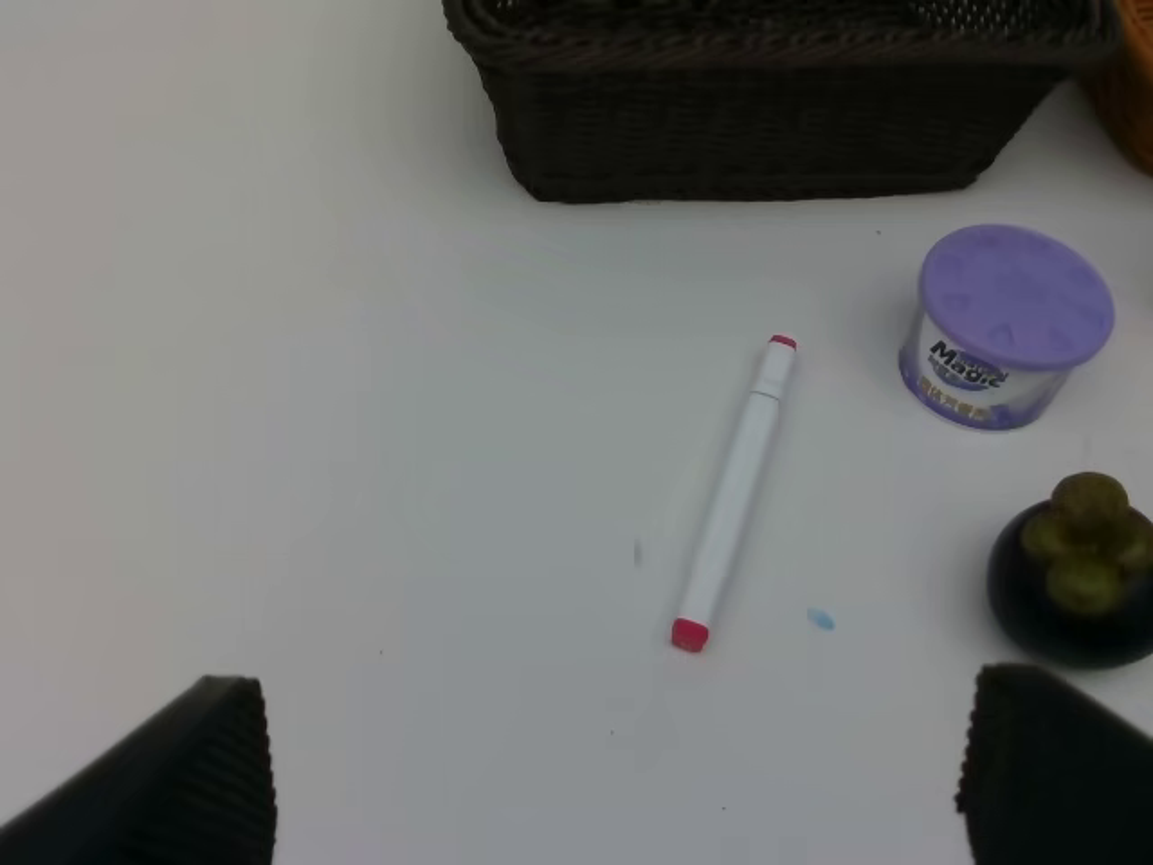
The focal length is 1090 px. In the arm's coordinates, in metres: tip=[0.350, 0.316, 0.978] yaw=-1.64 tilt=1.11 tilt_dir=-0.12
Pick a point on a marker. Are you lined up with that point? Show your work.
Marker: pixel (735, 492)
Spot straight below the gripper: below the picture
Offset right in the picture ≈ 0.108 m
Offset up in the picture ≈ 0.274 m
Picture right, in the arm's axes = (cos(yaw), sin(yaw)) = (cos(-1.64), sin(-1.64)) = (-0.069, -0.998)
Picture up, in the arm's axes = (-sin(yaw), cos(yaw)) = (0.998, -0.069)
Move = offset right * picture right + offset up * picture up = 0.108 * (-0.069, -0.998) + 0.274 * (0.998, -0.069) = (0.266, -0.127) m
Goal = tip + move = (0.350, 0.316) + (0.266, -0.127) = (0.616, 0.189) m
Distance to move = sqrt(0.266^2 + (-0.127)^2) = 0.295 m
Lined up (within 0.02 m)? 0.295 >= 0.02, so no
